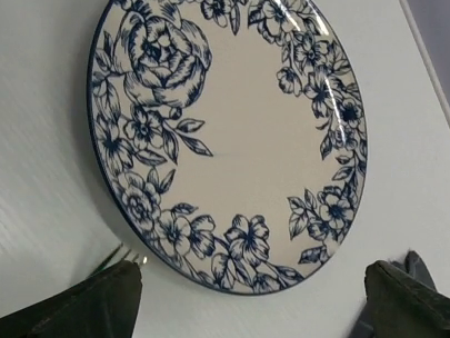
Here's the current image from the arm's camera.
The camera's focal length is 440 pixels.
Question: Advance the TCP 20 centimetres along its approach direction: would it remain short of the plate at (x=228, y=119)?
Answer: no

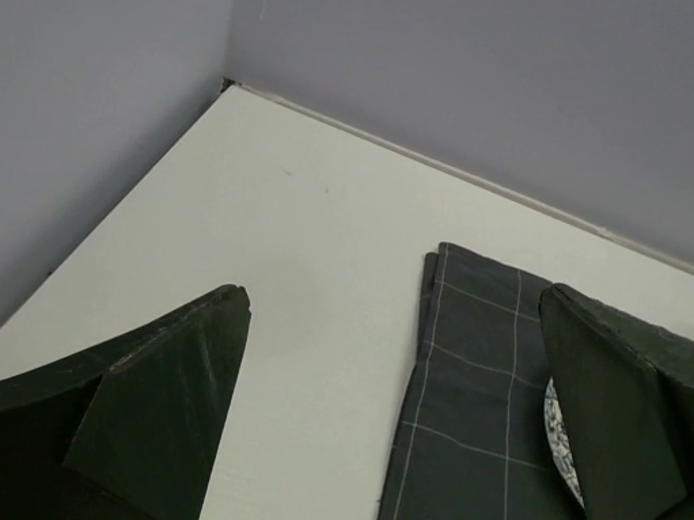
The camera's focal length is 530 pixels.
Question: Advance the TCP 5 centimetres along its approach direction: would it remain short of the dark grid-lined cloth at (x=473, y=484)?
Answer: no

